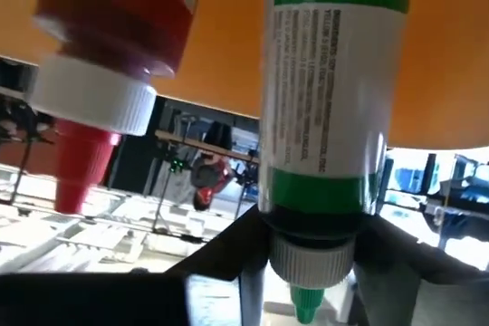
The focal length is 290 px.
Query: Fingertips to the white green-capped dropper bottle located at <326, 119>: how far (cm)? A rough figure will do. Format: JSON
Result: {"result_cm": 5}
